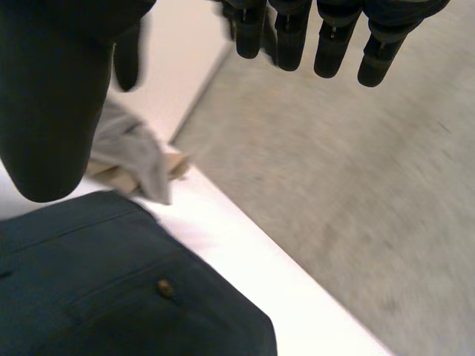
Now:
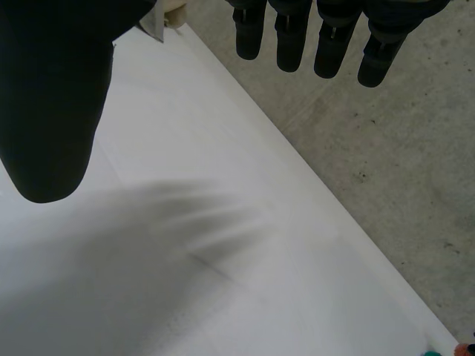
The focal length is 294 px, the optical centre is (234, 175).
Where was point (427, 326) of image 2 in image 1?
out of view
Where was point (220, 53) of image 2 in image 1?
[223, 185]
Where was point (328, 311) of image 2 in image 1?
out of view
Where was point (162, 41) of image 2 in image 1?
[169, 202]
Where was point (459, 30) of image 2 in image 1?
[445, 154]
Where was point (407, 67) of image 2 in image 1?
[408, 190]
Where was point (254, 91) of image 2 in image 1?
[261, 220]
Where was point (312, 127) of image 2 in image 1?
[326, 253]
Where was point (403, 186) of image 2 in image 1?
[441, 315]
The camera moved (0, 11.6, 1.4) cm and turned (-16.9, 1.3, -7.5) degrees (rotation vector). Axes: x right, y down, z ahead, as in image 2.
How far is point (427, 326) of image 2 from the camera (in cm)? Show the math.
Same point in image 1: out of view, so can't triangulate
Depth by eye: about 48.2 cm
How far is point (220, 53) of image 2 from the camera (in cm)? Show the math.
Same point in image 1: (223, 185)
Lens distortion: small
Corrected for the turn = (223, 185) rotated by (16.9, -1.3, 7.5) degrees = (220, 95)
Parallax in y = 95 - 53 = 42 px
Pixels from centre = 95 - 175 = -80 px
Depth = (focal length * move down - pixels from centre * move ahead) / parallax = (294 * 11.6 - (-80) * 1.4) / 42 = (3410.4 - (-112)) / 42 = 3522.4 / 42 = 83.9 cm
